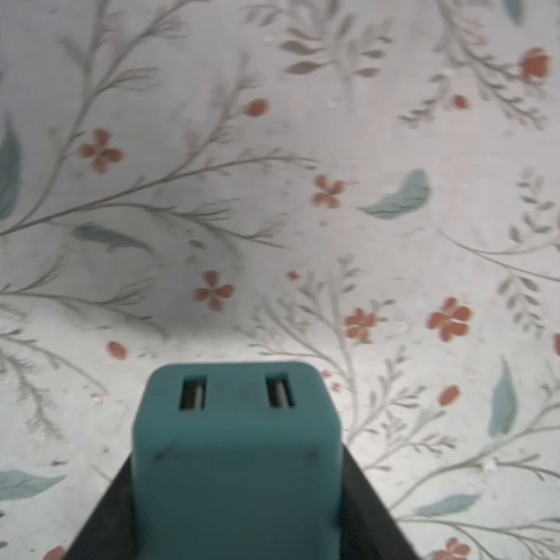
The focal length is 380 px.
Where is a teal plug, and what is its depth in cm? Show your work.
Position in the image: (238, 429)
Edges: (132, 474), (341, 474)
Span in the image = 341 - 132 = 209 px
Real span ≈ 3.9 cm
Distance = focal length · real span / span in the image = 380 · 3.9 / 209 = 7.1 cm
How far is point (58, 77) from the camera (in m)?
0.13
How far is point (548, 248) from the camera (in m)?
0.15
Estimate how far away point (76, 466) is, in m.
0.15
